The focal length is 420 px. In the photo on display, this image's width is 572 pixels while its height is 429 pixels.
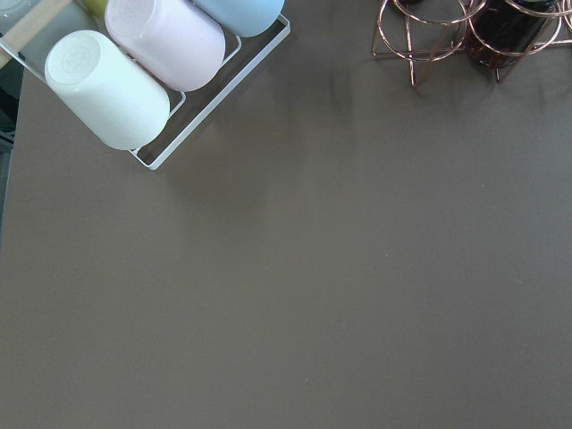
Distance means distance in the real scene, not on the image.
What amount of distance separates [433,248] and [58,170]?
16.50 inches

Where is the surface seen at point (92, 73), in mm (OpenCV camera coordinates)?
(-143, -106, 306)

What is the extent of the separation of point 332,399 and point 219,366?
117 millimetres

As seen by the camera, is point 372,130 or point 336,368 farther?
point 372,130

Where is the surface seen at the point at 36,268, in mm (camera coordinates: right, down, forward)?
(-273, 56, 453)

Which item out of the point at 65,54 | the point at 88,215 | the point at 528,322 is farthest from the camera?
the point at 88,215

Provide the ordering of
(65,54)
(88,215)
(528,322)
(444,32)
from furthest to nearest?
(88,215) > (528,322) > (444,32) > (65,54)

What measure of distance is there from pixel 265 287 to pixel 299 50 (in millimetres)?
268

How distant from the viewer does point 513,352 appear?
402mm

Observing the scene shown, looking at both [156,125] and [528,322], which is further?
[528,322]

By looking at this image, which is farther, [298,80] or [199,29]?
[298,80]

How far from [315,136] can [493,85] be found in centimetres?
19.9

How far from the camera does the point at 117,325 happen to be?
436 millimetres

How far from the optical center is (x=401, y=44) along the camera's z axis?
46.3cm

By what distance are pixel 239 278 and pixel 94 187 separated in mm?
194

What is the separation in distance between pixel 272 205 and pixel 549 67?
0.334 meters

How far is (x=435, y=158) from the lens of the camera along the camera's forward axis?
44.0 cm

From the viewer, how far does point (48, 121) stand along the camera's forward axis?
48.2cm

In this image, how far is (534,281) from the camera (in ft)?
1.351

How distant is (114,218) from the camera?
456 mm

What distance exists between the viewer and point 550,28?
0.450 m

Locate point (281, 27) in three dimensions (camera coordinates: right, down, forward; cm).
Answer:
(-0.6, -21.7, 47.5)

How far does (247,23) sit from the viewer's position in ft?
1.233
